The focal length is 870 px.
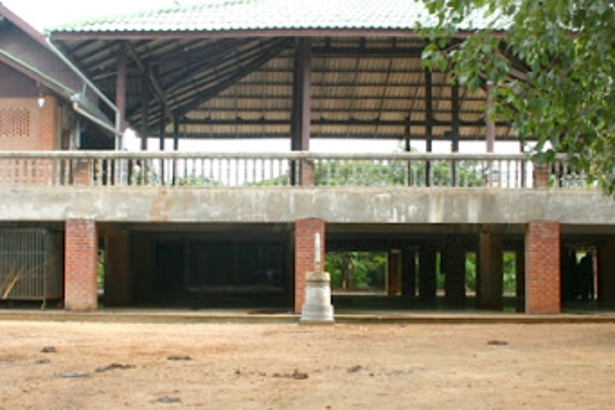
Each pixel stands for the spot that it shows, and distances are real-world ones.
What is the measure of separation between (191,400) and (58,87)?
11.0 metres

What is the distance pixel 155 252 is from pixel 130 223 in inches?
236

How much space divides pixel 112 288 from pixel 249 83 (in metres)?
6.48

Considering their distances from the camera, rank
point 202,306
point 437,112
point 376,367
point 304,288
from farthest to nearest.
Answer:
point 437,112 > point 202,306 > point 304,288 > point 376,367

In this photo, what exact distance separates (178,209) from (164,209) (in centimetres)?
25

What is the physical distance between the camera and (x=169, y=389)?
7237 mm

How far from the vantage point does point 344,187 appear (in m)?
15.2

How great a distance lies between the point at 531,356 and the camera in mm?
9662

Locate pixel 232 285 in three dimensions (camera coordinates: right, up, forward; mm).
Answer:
(-2320, -2475, 26781)

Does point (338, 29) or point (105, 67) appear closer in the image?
point (338, 29)

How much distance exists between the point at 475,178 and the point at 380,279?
27.2 meters

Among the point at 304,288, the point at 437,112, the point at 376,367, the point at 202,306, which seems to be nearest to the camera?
the point at 376,367

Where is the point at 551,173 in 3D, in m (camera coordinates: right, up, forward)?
(4.27, 0.55, 15.60)

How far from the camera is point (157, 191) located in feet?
49.3

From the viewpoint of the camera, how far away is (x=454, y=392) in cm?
715

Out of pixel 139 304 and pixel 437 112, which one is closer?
pixel 139 304

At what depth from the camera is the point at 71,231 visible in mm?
14998

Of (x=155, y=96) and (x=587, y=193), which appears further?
(x=155, y=96)

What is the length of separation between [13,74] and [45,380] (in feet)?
37.1

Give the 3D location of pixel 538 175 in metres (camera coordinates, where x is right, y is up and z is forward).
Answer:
(4.04, 0.52, 15.55)

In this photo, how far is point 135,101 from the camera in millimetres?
21455

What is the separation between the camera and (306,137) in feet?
55.9

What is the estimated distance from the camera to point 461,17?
751 cm
